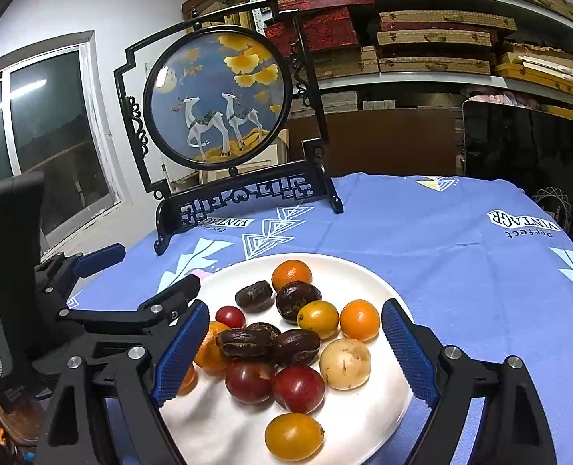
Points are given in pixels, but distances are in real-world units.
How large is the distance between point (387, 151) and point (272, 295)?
97.9cm

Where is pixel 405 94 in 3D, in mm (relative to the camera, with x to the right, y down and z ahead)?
(540, -643, 912)

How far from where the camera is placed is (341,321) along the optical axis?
199mm

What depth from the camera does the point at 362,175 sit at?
0.60 meters

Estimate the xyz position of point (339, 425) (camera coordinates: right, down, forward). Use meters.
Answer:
(0.037, 0.140, 0.135)

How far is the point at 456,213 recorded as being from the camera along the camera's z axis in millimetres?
345

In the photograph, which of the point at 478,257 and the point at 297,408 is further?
the point at 478,257

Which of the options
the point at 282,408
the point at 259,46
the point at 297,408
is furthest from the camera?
the point at 259,46

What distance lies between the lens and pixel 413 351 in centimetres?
7.4

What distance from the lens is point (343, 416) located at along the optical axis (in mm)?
141

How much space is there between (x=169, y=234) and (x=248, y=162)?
2.992 feet

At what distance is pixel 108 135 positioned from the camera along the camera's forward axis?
1.02 m

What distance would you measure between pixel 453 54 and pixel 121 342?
4.217 feet

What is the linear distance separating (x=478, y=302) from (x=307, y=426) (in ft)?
0.69

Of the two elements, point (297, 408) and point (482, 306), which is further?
point (482, 306)

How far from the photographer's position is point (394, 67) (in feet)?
2.70

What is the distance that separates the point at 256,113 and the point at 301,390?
45.0 centimetres

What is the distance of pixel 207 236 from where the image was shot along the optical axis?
0.47 m

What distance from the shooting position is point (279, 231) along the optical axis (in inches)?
17.22

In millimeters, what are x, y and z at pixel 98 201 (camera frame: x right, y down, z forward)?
(-1081, -183, 1100)

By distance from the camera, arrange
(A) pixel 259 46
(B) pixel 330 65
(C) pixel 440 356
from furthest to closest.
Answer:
(B) pixel 330 65
(A) pixel 259 46
(C) pixel 440 356

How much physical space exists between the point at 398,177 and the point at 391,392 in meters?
0.51

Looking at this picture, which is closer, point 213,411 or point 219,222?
point 213,411
